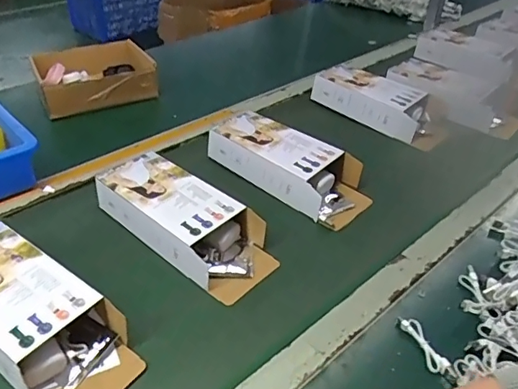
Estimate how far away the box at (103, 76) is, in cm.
97.1
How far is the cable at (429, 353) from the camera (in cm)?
50.0
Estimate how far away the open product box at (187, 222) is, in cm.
62.8
